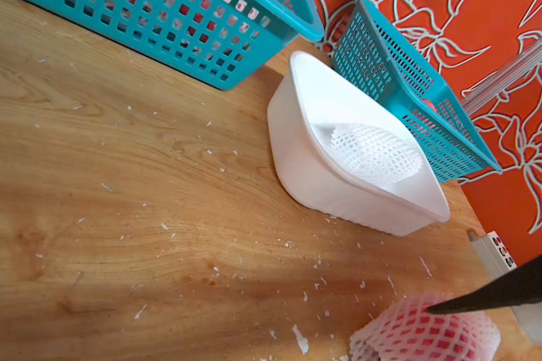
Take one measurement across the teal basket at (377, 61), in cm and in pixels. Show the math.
Actual span ~ 35.1 cm
Edge pixels: (346, 28), (479, 170)
Apparent span = sqrt((479 - 346)**2 + (170 - 28)**2) = 195 px
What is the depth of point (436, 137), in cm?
46.8
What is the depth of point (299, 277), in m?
0.243
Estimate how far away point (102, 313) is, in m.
0.147
